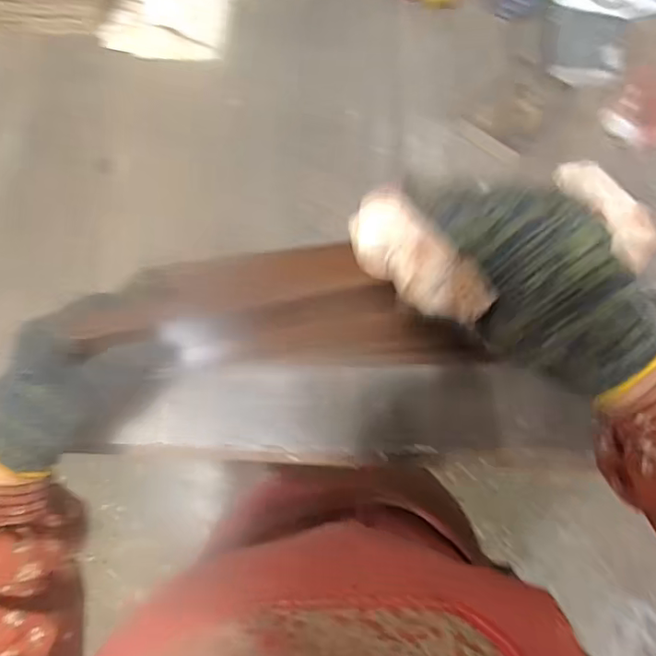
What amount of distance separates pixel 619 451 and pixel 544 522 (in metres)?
1.14

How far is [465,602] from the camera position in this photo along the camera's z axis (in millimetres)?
287

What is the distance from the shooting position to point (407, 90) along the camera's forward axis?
0.52 meters

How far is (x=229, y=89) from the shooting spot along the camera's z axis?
1.671 ft

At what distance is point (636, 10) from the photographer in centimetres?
55.6

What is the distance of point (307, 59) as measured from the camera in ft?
1.68

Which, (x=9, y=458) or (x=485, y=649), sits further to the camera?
(x=9, y=458)

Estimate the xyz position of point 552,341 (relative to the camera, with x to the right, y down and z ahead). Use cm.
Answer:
(11.6, 0.5, 29.0)

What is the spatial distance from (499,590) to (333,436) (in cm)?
18.9

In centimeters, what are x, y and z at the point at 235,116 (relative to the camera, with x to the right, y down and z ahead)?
(-9.6, -21.7, 50.7)

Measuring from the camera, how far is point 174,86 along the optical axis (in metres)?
0.51

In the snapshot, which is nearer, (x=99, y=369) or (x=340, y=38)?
(x=99, y=369)

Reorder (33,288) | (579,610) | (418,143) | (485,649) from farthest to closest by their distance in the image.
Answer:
(579,610) > (418,143) > (33,288) > (485,649)

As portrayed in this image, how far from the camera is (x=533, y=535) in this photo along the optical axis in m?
1.37

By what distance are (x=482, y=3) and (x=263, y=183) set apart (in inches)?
12.44

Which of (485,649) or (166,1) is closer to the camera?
(485,649)

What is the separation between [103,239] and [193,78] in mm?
192

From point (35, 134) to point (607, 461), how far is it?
53.9cm

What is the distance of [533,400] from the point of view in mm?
469

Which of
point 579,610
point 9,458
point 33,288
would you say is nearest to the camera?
point 9,458

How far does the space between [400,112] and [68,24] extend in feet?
1.14

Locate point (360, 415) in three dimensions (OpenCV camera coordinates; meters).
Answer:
(0.025, 0.071, 0.461)

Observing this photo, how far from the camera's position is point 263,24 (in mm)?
506
